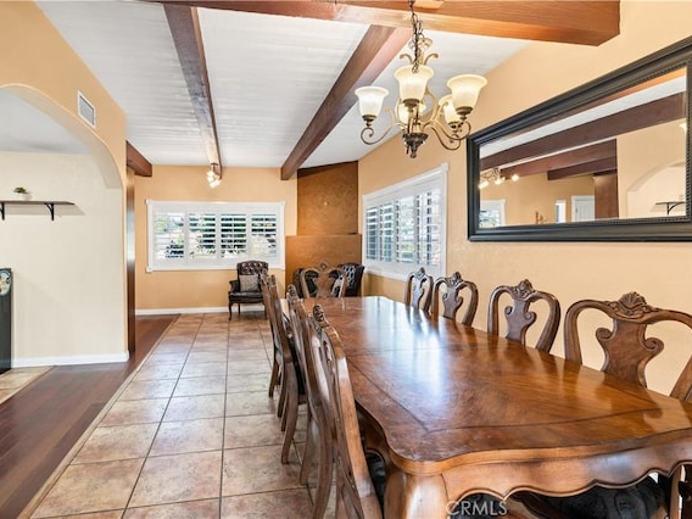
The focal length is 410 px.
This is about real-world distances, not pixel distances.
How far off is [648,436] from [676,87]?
1831 millimetres

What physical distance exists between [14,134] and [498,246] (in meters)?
4.50

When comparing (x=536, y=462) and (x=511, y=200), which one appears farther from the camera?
(x=511, y=200)

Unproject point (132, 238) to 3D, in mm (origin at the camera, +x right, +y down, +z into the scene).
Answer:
(-2507, -251, 4758)

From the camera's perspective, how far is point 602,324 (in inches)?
98.4

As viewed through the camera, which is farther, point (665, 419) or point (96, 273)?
point (96, 273)

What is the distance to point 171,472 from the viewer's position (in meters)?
2.29

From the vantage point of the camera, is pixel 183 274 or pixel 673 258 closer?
pixel 673 258

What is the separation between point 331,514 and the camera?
77.7 inches

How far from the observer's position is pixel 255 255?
7.92 meters

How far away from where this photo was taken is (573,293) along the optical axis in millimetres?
2671

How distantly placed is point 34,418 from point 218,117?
3.38 metres

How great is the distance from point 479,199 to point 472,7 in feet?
5.93

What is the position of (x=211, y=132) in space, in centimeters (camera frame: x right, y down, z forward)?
(-158, -149, 475)

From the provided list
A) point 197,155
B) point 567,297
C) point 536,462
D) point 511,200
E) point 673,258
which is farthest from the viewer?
point 197,155

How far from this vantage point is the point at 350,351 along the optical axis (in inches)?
74.5

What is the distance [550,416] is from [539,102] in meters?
2.49

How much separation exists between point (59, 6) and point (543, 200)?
336 centimetres

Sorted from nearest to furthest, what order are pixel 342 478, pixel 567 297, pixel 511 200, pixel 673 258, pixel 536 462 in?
1. pixel 536 462
2. pixel 342 478
3. pixel 673 258
4. pixel 567 297
5. pixel 511 200

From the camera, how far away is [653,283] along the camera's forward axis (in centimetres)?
215

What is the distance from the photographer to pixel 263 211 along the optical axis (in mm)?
7917

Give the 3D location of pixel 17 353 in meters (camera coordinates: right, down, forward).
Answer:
(-3.46, 0.99, 4.27)

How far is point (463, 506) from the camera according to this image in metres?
1.26
